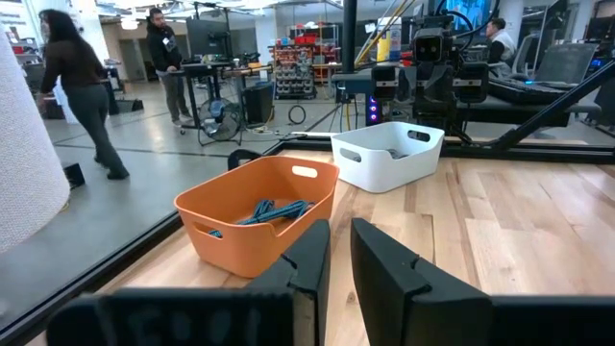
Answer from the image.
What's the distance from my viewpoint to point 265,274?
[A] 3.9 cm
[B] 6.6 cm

B

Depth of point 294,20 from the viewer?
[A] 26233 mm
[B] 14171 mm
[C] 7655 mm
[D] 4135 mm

D

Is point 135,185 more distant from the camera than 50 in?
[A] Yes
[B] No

A

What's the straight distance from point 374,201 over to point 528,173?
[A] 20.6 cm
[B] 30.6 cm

B

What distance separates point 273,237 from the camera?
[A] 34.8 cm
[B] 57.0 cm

A

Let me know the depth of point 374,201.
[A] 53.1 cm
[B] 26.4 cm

A

